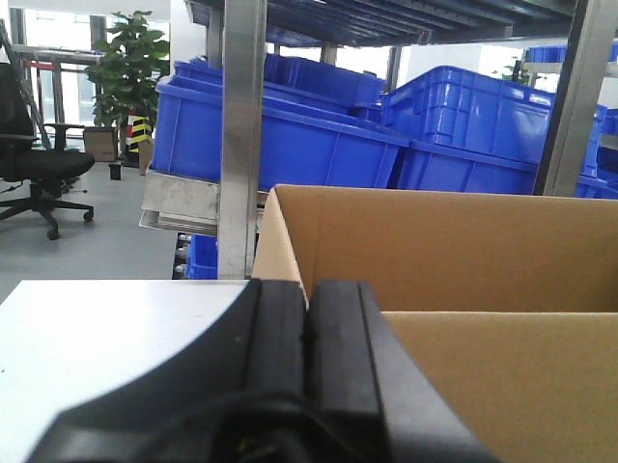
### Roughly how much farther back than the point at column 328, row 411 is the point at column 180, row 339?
around 59.6 cm

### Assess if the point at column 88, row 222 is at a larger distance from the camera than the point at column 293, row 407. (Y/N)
Y

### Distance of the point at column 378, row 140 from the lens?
around 91.1 cm

